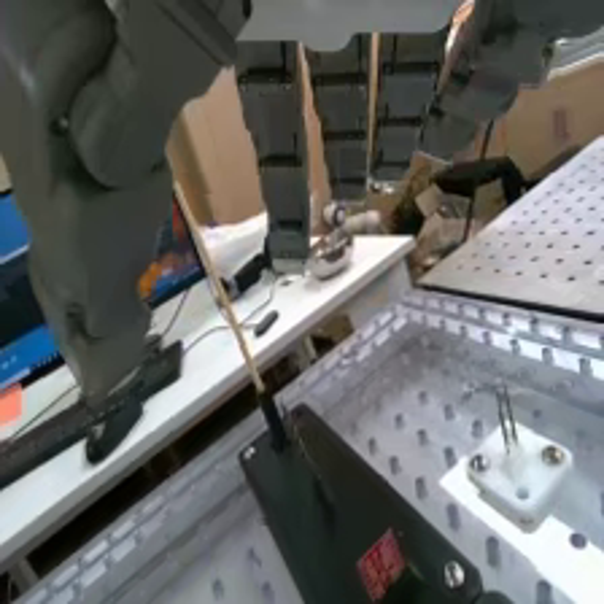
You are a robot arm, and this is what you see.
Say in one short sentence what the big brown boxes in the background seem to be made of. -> They seem to be made of cardboard.
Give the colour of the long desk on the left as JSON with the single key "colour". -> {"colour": "white"}
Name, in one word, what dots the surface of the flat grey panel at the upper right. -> Holes
Say the depth of the spot at pixel <311, 578>. -> Approx. 193 millimeters
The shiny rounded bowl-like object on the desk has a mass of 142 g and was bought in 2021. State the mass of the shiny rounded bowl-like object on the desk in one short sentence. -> Its mass is 142 g.
